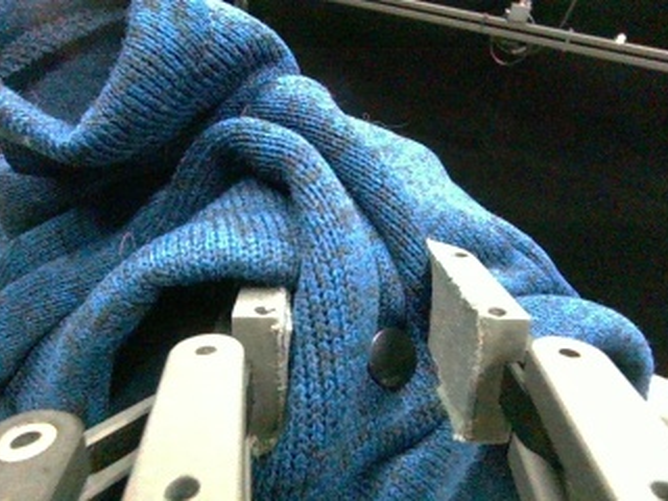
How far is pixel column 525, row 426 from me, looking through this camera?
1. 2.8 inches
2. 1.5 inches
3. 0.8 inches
1
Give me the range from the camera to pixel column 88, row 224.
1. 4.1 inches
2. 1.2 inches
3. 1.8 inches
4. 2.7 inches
1
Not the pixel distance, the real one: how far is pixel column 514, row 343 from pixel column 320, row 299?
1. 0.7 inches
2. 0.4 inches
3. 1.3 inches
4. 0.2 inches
3
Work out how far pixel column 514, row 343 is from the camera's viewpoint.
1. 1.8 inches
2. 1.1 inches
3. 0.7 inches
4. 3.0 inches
4
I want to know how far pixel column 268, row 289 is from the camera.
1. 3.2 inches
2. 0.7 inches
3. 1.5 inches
1
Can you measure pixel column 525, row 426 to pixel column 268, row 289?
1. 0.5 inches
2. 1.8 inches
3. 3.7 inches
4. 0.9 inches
2
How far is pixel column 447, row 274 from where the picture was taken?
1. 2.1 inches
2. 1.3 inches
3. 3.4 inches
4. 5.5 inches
3
